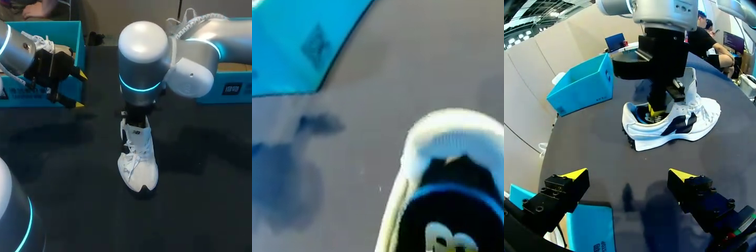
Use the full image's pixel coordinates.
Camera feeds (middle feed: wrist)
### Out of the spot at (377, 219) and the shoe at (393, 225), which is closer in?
The shoe at (393, 225).

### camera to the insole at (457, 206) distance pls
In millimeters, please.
~78 mm.

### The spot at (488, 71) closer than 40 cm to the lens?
Yes.

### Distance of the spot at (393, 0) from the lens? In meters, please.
~0.32 m.

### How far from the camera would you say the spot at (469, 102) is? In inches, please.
~8 in.

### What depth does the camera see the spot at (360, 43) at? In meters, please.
~0.28 m.

